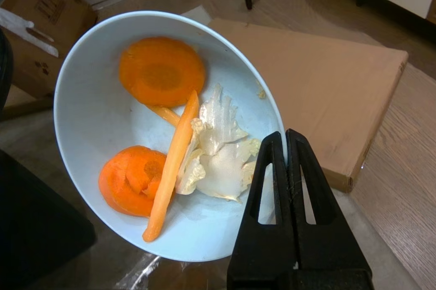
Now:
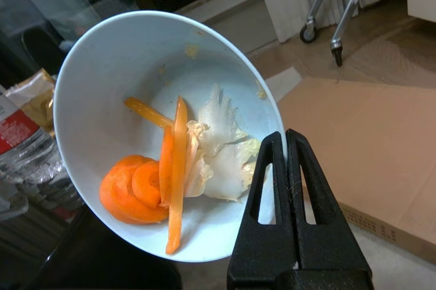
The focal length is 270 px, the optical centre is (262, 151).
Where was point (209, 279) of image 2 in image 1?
hidden
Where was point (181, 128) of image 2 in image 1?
moved
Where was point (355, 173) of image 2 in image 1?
hidden
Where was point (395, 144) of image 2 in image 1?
[298, 88]
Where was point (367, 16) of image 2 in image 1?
out of view
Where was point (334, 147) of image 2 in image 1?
hidden
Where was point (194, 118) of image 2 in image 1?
moved
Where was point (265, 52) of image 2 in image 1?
out of view
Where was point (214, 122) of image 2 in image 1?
moved
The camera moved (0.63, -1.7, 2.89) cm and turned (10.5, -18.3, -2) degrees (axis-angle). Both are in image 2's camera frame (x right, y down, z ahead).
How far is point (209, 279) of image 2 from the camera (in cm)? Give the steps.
In image 1: hidden, so can't triangulate
Depth by eye: about 68.0 cm
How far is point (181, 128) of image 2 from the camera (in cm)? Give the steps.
In image 1: it moved, so can't triangulate
Depth by eye: about 15.7 cm
